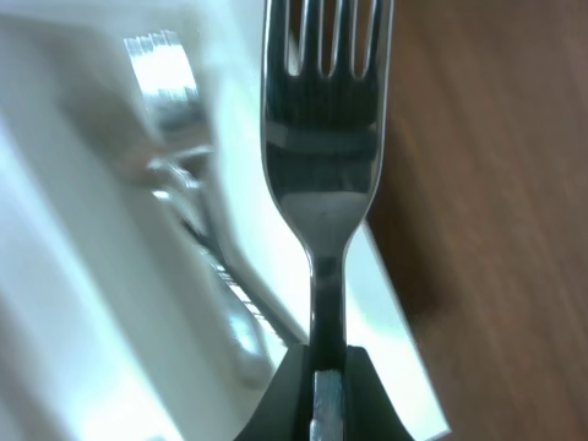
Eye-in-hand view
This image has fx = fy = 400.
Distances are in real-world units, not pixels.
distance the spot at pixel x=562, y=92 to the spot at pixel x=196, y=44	0.216 meters
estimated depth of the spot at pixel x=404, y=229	0.231 meters
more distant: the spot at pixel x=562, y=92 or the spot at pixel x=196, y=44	The spot at pixel x=562, y=92
